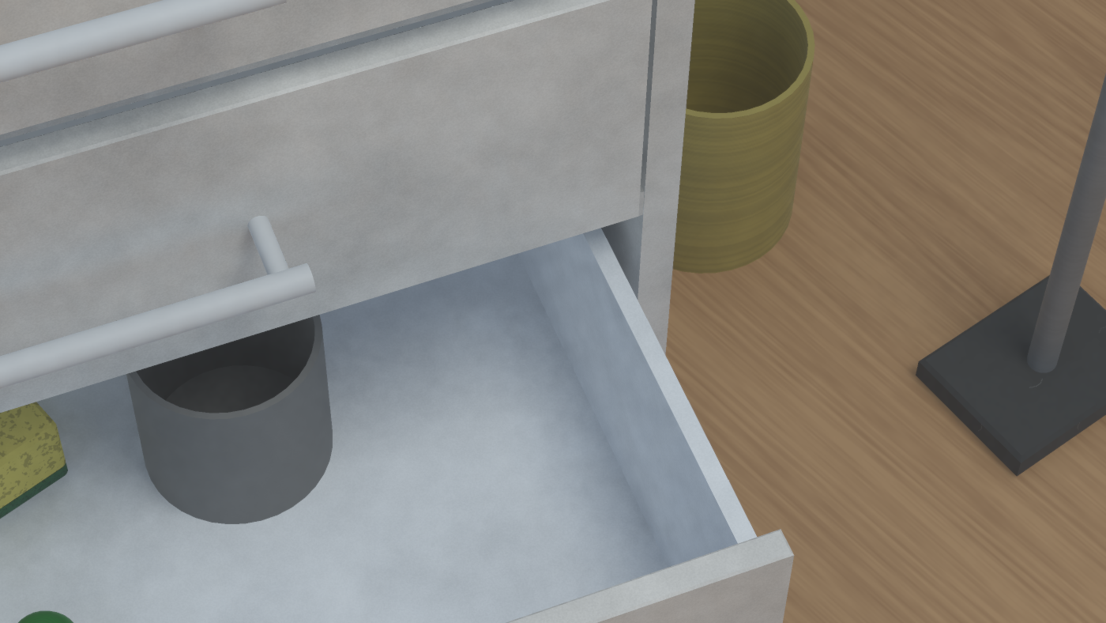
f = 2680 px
The mug at x=240, y=445 appears at a camera distance of 1098 millimetres.
The surface at x=467, y=381 is at a depth of 1191 millimetres.
Taking depth into account, the surface at x=157, y=577 and the surface at x=659, y=161 are 282 millimetres apart.
Of the surface at x=659, y=161 and the surface at x=673, y=364, the camera is closer to the surface at x=659, y=161.
